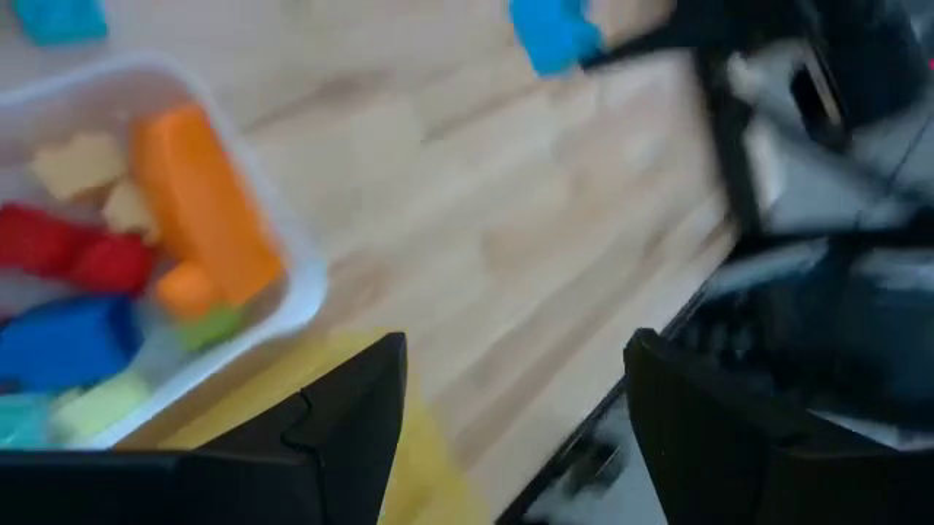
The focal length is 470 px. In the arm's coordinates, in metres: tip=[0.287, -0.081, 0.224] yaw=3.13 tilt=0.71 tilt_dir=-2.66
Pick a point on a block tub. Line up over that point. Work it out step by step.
Block tub: pixel (299, 285)
Spot straight below the gripper: (287, 292)
Gap right in the image ≈ 0.005 m
Gap up in the image ≈ 0.004 m
Image right, in the arm's axes = (cos(yaw), sin(yaw)) = (cos(3.13), sin(3.13)) = (-1.000, 0.012)
Image up, in the arm's axes = (-sin(yaw), cos(yaw)) = (-0.012, -1.000)
Move = gap right × image right + gap up × image up = 0.005 × (-1.000, 0.012) + 0.004 × (-0.012, -1.000) = (-0.005, -0.004) m
Target = tip + move = (0.287, -0.081) + (-0.005, -0.004) = (0.282, -0.085) m
Distance to move = √((-0.005)² + (-0.004)²) = 0.006 m
Lined up already (within 0.02 m)? 0.006 < 0.02, so yes
